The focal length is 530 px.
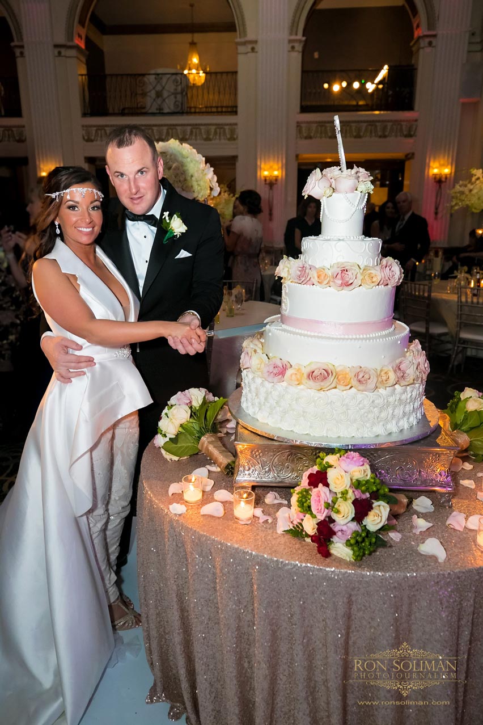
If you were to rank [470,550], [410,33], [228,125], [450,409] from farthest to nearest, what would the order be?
[410,33], [228,125], [450,409], [470,550]

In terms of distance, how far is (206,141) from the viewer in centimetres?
1355

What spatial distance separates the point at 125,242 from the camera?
8.64 feet

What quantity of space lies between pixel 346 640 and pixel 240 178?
13.1m

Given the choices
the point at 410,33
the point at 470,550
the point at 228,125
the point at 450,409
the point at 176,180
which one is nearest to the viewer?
the point at 470,550

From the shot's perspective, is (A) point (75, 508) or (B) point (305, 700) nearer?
(B) point (305, 700)

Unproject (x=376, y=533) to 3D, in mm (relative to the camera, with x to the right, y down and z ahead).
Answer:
(437, 555, 1716)

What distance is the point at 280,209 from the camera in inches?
526

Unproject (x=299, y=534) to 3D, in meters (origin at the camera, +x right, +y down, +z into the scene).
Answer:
(0.19, 0.58, 1.78)

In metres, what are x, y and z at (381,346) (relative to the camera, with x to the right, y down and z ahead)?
(0.53, -0.06, 2.02)

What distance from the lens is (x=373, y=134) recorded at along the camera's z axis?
43.1 ft

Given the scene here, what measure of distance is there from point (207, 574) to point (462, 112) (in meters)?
14.4

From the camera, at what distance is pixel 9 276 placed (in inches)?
195

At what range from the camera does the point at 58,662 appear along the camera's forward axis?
2162mm

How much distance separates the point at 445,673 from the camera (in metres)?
1.66

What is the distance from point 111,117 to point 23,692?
13.9 metres

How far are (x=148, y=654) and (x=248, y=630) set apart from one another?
2.46ft

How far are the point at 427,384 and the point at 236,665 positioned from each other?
5327 mm

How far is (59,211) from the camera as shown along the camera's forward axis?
2242 millimetres

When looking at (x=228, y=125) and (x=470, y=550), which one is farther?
(x=228, y=125)

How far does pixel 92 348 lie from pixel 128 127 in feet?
3.21

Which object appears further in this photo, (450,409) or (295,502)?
(450,409)

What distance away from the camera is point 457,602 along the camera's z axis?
1.62 metres
